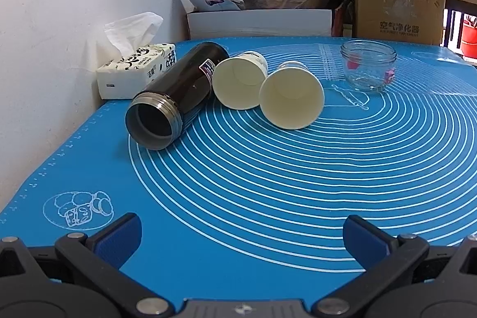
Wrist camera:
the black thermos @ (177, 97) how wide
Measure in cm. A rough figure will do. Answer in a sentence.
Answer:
The black thermos @ (177, 97) has a width of 6 centimeters.
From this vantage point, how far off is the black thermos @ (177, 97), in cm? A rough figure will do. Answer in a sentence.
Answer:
Along the camera's viewing axis, the black thermos @ (177, 97) is 31 centimeters out.
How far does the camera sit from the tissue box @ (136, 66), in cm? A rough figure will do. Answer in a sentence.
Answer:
The tissue box @ (136, 66) appears at a camera distance of 42 centimeters.
